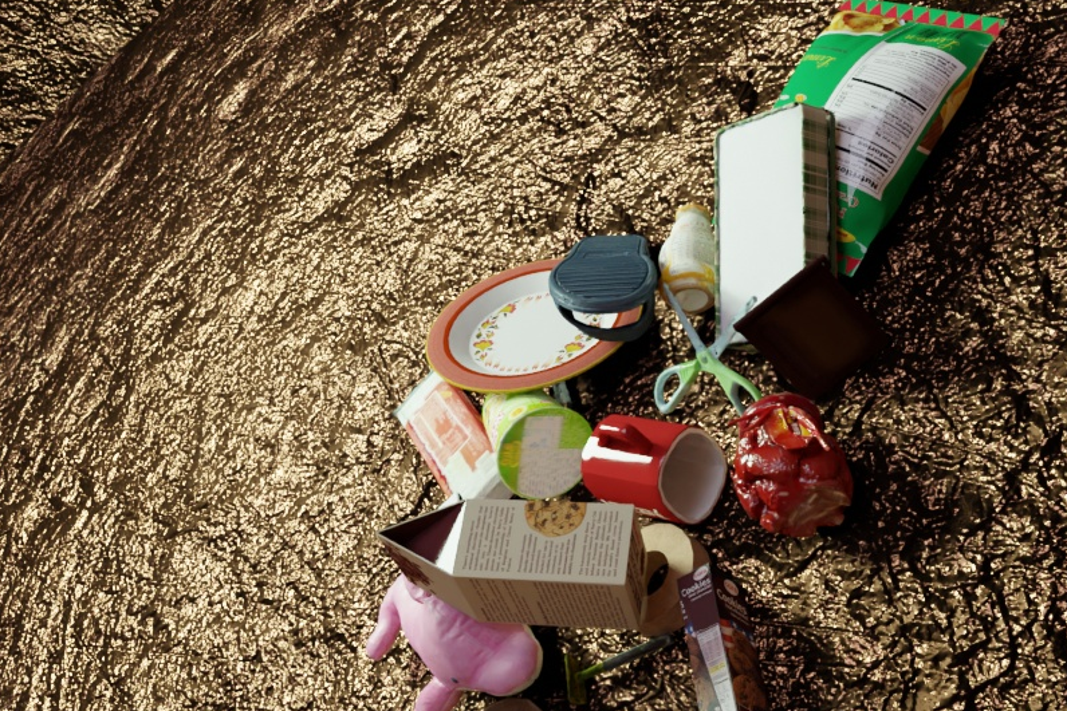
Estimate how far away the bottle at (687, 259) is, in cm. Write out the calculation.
Edge pixels: (690, 203), (690, 314)
Actual span ~ 10.8 cm
Span in the image = 314 - 203 = 111 px
Focal length ~ 1230 px
Distance from the camera = focal length * actual span / span in the image = 1230 * 10.8 / 111 = 119.7 cm
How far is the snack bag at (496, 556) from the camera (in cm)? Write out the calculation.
Edge pixels: (378, 539), (645, 549)
Actual span ~ 21.9 cm
Span in the image = sqrt((645 - 378)**2 + (549 - 539)**2) = 267 px
Distance from the camera = focal length * actual span / span in the image = 1230 * 21.9 / 267 = 100.9 cm
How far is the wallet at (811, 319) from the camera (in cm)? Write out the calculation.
Edge pixels: (768, 296), (841, 386)
Actual span ~ 9.6 cm
Span in the image = sqrt((841 - 768)**2 + (386 - 296)**2) = 116 px
Distance from the camera = focal length * actual span / span in the image = 1230 * 9.6 / 116 = 101.8 cm
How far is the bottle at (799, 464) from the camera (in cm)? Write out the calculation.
Edge pixels: (791, 392), (791, 536)
Actual span ~ 11.4 cm
Span in the image = 536 - 392 = 144 px
Distance from the camera = focal length * actual span / span in the image = 1230 * 11.4 / 144 = 97.4 cm
